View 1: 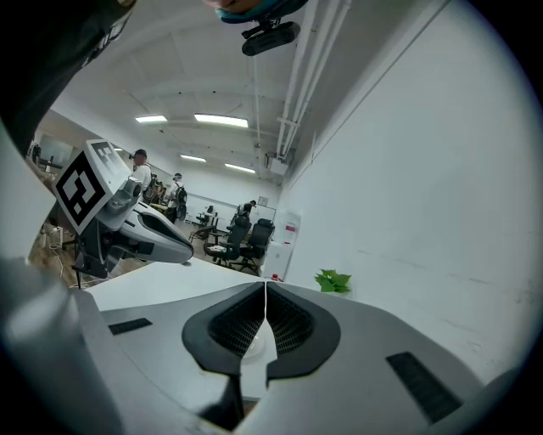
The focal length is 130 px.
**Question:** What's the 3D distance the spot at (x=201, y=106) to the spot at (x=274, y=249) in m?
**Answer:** Around 3.43 m.

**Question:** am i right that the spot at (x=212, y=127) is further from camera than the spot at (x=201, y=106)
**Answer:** Yep.

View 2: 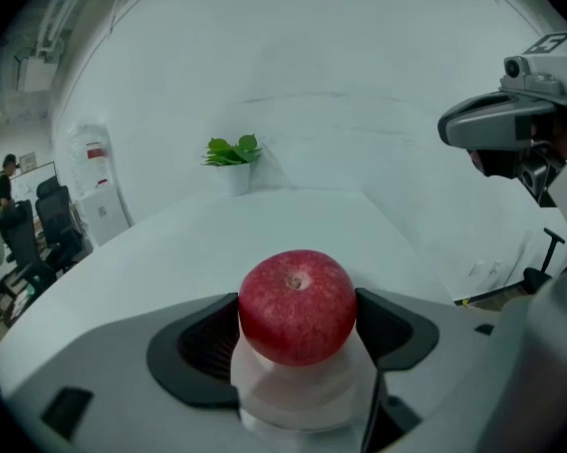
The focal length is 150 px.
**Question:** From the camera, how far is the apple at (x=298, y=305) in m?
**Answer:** Around 0.08 m.

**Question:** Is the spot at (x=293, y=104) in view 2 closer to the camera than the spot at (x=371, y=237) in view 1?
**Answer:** Yep.

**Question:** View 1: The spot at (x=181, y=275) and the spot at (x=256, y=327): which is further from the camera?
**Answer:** The spot at (x=181, y=275).

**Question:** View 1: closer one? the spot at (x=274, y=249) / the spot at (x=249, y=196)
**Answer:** The spot at (x=274, y=249).

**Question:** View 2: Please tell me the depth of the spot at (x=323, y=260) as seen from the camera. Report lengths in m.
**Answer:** Around 0.10 m.

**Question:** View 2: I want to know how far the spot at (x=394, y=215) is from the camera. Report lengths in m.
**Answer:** Around 0.49 m.

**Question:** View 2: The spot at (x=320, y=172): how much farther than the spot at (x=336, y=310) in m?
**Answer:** Around 0.40 m.

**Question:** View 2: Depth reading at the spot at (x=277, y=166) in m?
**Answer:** Around 0.50 m.

